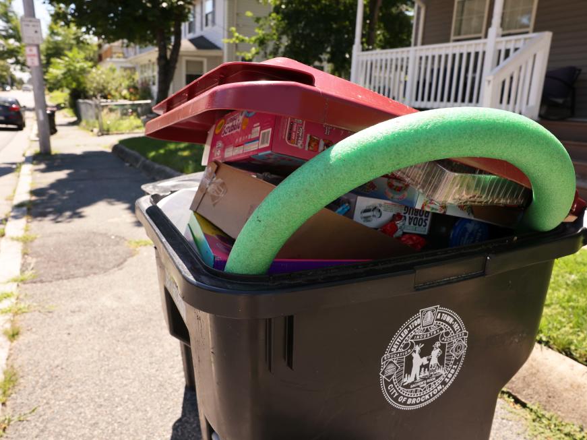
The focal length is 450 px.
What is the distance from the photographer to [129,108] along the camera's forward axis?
59.2 feet

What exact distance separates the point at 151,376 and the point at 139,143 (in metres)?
9.74

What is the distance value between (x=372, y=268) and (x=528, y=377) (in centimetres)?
177

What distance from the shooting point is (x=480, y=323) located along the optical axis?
1.26 m

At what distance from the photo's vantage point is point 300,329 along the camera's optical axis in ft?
3.29

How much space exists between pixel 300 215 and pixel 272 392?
17.4 inches

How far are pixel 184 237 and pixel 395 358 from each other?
2.21 ft

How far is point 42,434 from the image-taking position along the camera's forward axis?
2074 millimetres

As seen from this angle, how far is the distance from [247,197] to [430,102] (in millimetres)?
7117

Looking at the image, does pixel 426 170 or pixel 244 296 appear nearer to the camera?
pixel 244 296

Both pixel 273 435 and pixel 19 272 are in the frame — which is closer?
pixel 273 435

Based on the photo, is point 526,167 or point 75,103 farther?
point 75,103

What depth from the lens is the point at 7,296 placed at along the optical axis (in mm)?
3397

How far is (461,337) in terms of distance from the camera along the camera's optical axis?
1.25 metres

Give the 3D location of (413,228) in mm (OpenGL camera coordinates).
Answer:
(338, -23, -1260)

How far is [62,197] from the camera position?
22.4 ft

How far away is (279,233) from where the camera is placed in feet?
3.00

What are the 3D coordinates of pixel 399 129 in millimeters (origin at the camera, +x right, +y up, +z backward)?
(201, 171, -848)

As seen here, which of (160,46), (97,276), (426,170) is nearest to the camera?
(426,170)

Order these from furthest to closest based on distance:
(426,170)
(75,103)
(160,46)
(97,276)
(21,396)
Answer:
(75,103)
(160,46)
(97,276)
(21,396)
(426,170)

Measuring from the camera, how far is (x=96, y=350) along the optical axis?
2786mm

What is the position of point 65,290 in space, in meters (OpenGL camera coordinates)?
(-1.85, -0.57, -3.61)

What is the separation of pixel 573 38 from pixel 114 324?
8530 mm
